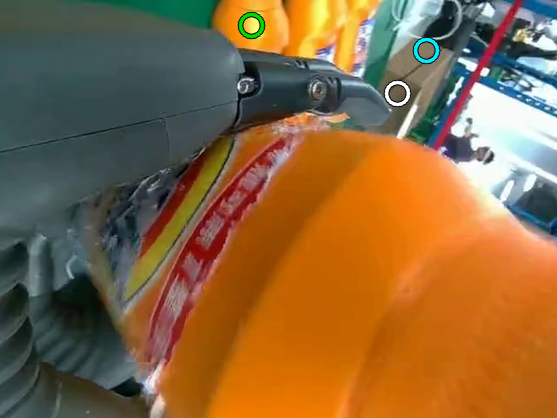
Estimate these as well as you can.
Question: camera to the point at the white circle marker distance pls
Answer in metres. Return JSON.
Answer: {"value_m": 0.882}

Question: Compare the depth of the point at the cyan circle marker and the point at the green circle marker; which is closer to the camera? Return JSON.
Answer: {"value": "point at the green circle marker"}

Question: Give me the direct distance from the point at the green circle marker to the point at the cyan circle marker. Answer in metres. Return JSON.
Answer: {"value_m": 0.710}

